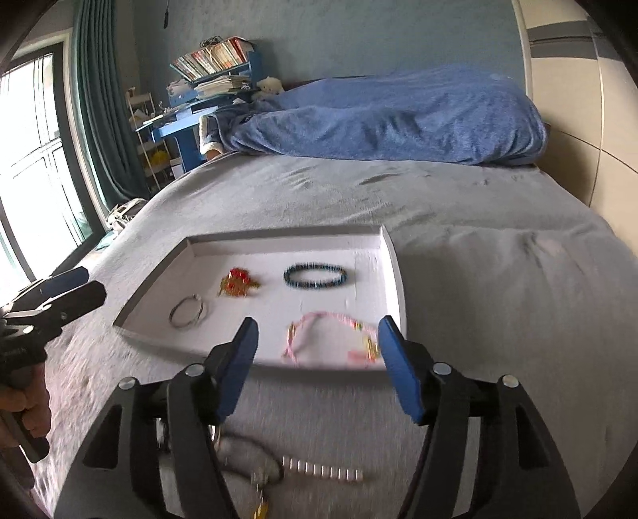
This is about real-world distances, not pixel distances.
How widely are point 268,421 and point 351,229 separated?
230 millimetres

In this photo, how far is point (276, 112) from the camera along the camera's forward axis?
877mm

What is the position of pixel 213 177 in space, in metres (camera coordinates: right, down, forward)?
(-0.329, -0.272, 0.714)

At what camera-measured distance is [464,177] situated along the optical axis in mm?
524

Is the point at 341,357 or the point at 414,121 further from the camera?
the point at 414,121

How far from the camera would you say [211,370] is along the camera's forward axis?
0.073 meters

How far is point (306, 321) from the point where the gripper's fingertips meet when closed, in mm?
102

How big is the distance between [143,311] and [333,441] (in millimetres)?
259

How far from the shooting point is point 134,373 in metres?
0.189

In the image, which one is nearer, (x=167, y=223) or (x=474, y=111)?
(x=167, y=223)

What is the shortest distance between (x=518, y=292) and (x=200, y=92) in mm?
1490

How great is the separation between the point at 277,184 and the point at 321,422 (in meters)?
0.535

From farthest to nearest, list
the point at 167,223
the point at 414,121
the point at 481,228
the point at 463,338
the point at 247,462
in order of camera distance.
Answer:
the point at 414,121 → the point at 167,223 → the point at 481,228 → the point at 463,338 → the point at 247,462

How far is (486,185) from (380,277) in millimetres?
452

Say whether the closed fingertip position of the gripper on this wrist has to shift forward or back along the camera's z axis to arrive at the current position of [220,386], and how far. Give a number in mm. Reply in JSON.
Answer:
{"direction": "back", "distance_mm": 61}

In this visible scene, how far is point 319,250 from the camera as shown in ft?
1.040

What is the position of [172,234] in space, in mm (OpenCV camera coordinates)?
(-299, -58, 446)

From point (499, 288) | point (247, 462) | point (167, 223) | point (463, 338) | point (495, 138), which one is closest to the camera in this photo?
point (247, 462)

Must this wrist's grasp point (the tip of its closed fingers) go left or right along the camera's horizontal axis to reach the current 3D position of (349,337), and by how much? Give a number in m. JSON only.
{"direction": "right", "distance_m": 0.029}

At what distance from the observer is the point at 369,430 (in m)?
0.140

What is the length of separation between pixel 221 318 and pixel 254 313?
0.038 metres

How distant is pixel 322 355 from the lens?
19.6 centimetres

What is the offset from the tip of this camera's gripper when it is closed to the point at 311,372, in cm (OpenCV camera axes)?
(-0.4, 3.8, 2.6)

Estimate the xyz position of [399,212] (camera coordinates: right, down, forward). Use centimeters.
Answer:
(14.2, -8.3, 39.3)

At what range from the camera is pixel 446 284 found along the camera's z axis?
0.245m

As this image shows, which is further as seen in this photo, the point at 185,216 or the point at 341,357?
the point at 185,216

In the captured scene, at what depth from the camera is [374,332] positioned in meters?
0.206
